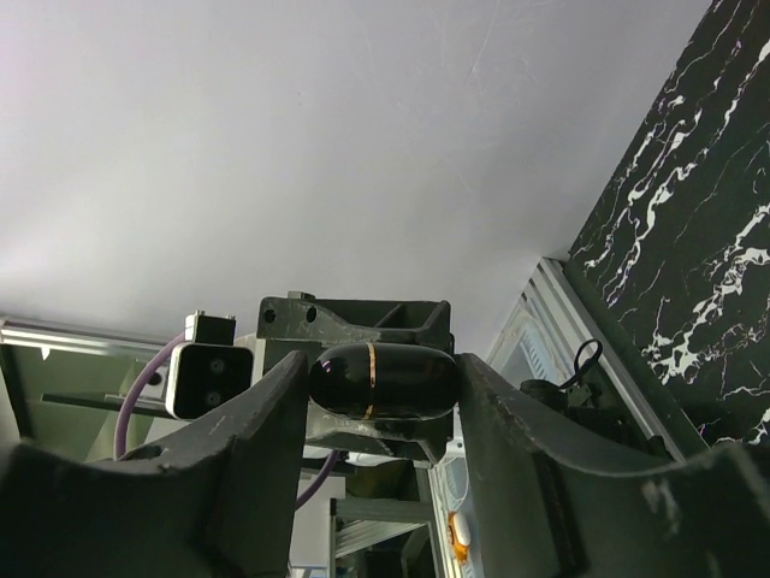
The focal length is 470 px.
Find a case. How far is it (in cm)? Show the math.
Location: (383, 379)
Endpoints: (384, 343), (384, 419)
Span in the image = 419 - 343 = 76 px
True span ≈ 2.1 cm
Distance = focal length × true span / span in the image = 470 × 2.1 / 76 = 13.0 cm
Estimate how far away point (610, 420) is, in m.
0.50
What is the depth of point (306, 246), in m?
0.71
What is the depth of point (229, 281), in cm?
73.8
